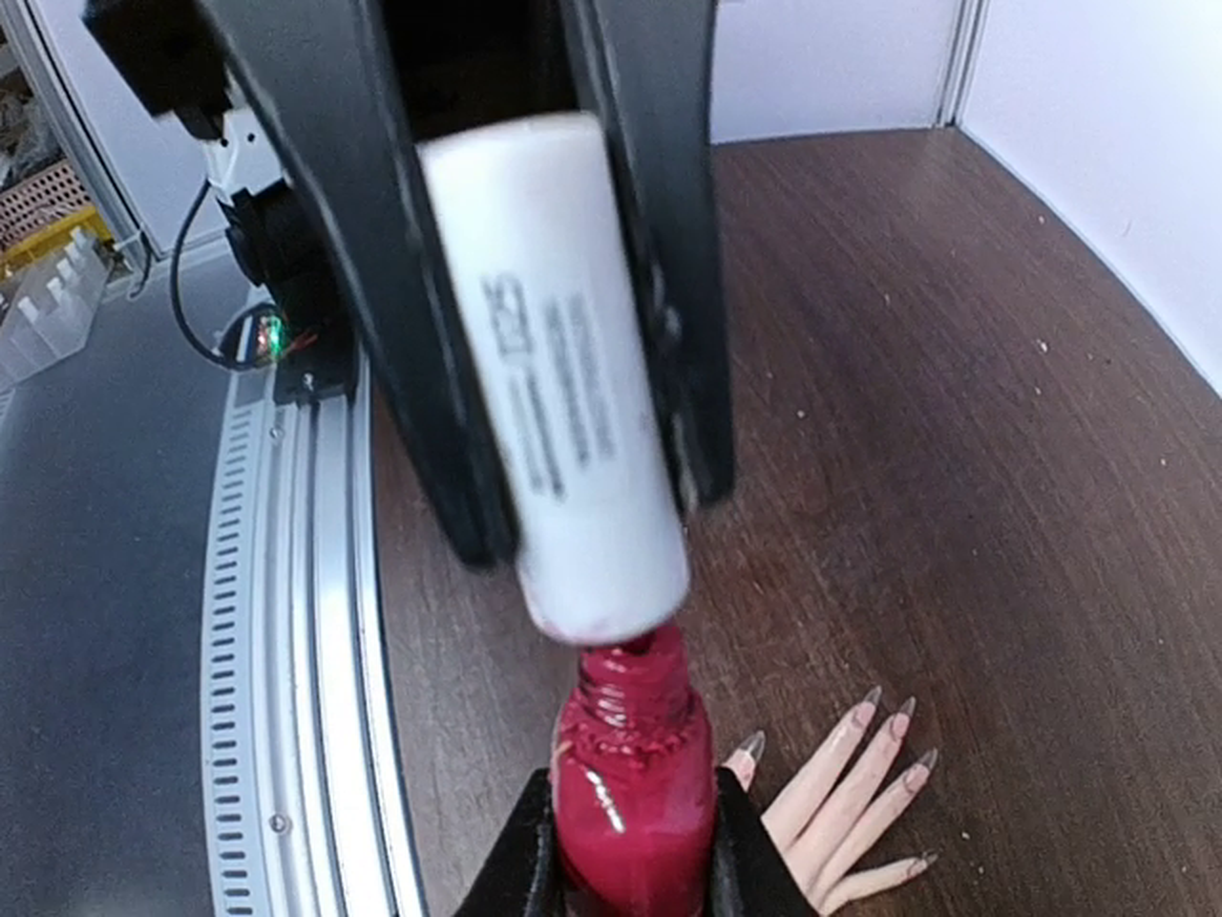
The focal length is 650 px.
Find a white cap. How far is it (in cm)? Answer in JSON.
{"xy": [556, 383], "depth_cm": 5.0}
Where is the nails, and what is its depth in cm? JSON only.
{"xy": [898, 726], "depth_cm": 26.7}
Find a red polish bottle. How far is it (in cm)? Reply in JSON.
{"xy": [631, 774], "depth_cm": 6.4}
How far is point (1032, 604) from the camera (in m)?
0.334
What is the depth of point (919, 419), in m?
0.417
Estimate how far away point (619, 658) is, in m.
0.064
